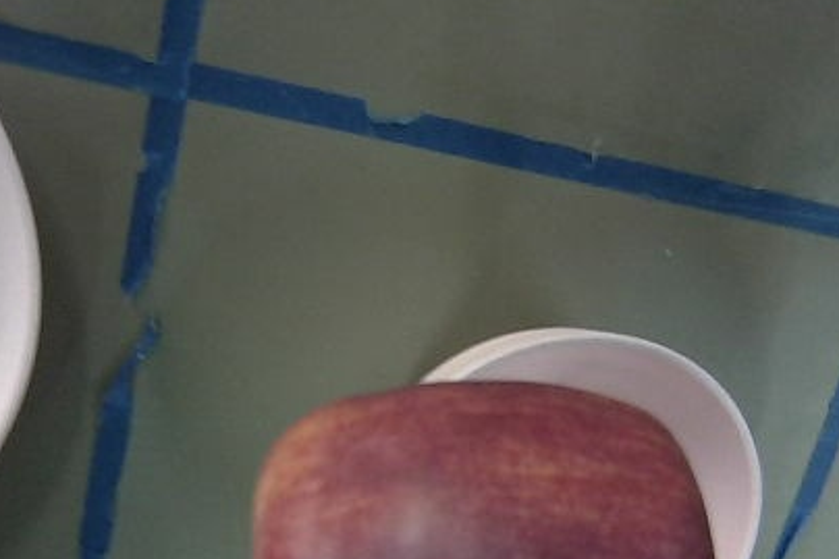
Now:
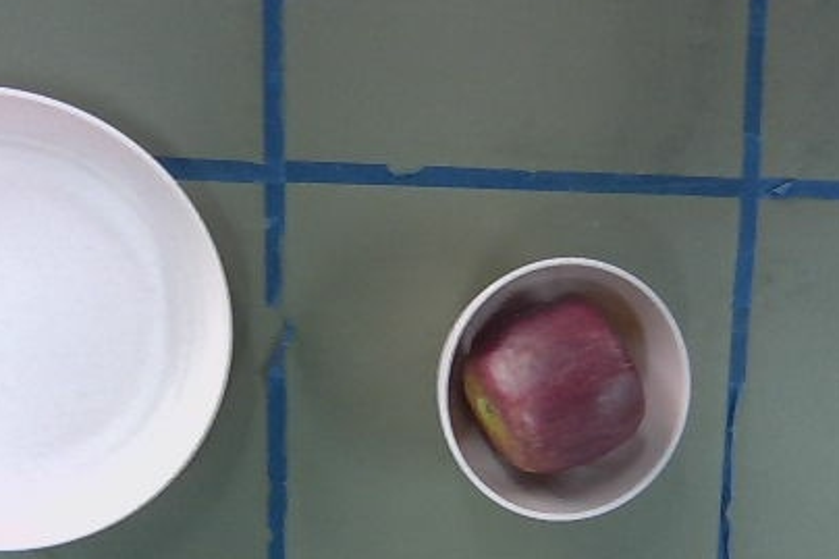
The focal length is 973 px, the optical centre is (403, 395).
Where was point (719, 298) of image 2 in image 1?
[816, 390]
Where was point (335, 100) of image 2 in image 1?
out of view
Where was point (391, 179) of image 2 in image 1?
[365, 126]
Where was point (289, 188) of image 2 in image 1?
[192, 109]
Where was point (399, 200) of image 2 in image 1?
[371, 160]
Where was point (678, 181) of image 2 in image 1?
[808, 210]
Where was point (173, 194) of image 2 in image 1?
out of view
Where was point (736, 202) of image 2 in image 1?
out of view
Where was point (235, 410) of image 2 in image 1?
[50, 442]
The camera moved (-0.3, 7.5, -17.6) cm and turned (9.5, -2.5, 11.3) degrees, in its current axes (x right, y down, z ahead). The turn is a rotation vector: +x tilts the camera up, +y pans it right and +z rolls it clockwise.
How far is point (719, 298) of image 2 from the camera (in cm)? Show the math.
Match in image 1: (816, 390)
Lens distortion: small
Corrected for the turn = (816, 390) rotated by (-9.5, 2.5, -11.3) degrees = (876, 465)
Disparity in y = 465 - 298 = 167 px
Pixels from centre = 465 - 395 = 70 px
Depth = (focal length × move down - pixels from centre × move ahead) / disparity = (973 × 7.5 - 70 × (-17.6)) / 167 = (7297.5 - (-1232)) / 167 = 8529.5 / 167 = 51.1 cm
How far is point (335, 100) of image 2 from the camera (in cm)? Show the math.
Match in image 1: out of view, so can't triangulate
Depth ≈ 45.3 cm
